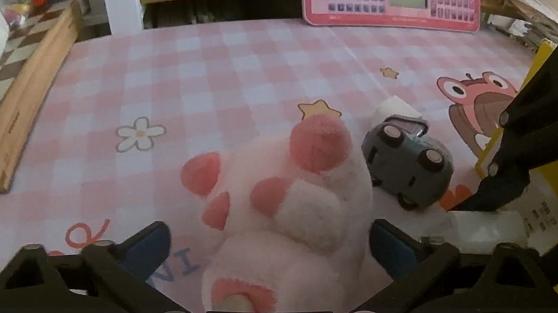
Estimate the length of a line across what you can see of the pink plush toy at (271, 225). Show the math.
Real size ≈ 6.2 cm
Edges: (215, 236), (371, 208)
Size in the image = √((371 − 215)² + (236 − 208)²) = 158 px
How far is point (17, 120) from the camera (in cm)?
20.5
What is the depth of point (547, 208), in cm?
15.3
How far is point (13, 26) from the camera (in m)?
0.269
